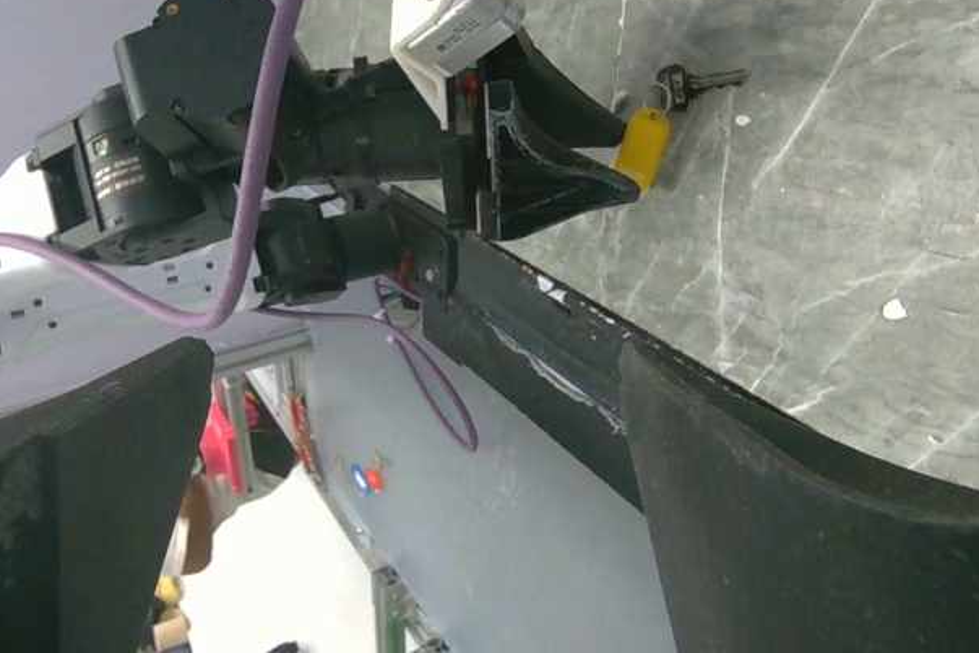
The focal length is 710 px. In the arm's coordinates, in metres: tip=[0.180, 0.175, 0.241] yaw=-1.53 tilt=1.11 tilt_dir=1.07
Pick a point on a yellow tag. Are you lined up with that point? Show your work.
Yellow tag: at (648, 125)
Where the gripper would land if it went straight down: (972, 188)
Gap right in the picture ≈ -0.150 m
Gap up in the picture ≈ -0.002 m
Picture right, in the arm's axes = (cos(yaw), sin(yaw)) = (cos(-1.53), sin(-1.53)) = (0.041, -0.999)
Picture up, in the arm's axes = (-sin(yaw), cos(yaw)) = (0.999, 0.041)
Move = gap right × picture right + gap up × picture up = -0.150 × (0.041, -0.999) + (-0.002) × (0.999, 0.041) = (-0.008, 0.150) m
Goal = tip + move = (0.180, 0.175) + (-0.008, 0.150) = (0.172, 0.325) m
Length of the move = √((-0.008)² + 0.150²) = 0.150 m
Lined up (within 0.02 m)? 0.150 ≥ 0.02, so no
